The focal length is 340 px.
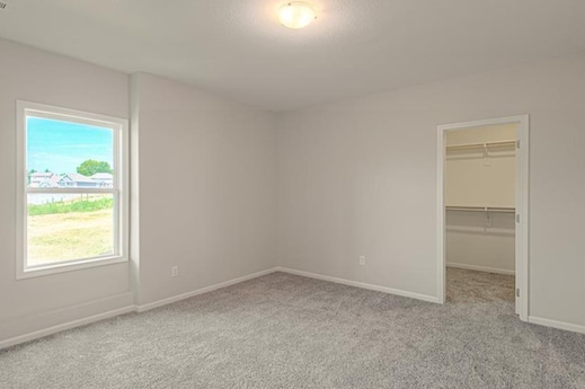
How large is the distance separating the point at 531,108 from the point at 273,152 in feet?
11.7

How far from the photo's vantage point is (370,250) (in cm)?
481

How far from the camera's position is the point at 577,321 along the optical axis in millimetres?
3337

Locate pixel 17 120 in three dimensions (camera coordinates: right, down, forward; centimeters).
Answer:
(-247, -67, 304)

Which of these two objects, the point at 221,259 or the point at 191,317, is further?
the point at 221,259

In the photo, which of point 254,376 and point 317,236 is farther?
point 317,236

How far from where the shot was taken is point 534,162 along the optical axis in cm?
353

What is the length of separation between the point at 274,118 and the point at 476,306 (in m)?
3.94

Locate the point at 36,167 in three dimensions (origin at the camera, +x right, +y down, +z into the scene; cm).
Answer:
(-243, -26, 323)

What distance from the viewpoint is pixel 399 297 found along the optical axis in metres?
4.43

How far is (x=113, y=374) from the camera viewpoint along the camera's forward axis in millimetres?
2528

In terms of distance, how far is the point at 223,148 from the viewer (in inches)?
193

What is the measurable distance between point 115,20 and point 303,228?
381 centimetres

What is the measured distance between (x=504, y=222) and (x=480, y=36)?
3.75 metres

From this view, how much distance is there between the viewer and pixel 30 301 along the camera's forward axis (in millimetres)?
3142

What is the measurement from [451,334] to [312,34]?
300 centimetres

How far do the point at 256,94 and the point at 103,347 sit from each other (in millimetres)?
3394

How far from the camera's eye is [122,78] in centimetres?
384

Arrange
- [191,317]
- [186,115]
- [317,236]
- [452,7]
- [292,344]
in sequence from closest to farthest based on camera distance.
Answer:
[452,7]
[292,344]
[191,317]
[186,115]
[317,236]

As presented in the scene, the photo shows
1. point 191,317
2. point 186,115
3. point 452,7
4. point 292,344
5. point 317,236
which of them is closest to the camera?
point 452,7

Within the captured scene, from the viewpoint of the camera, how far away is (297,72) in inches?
152

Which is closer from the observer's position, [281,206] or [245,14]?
[245,14]

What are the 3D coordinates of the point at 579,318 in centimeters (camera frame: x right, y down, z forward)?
(271, 117, 333)
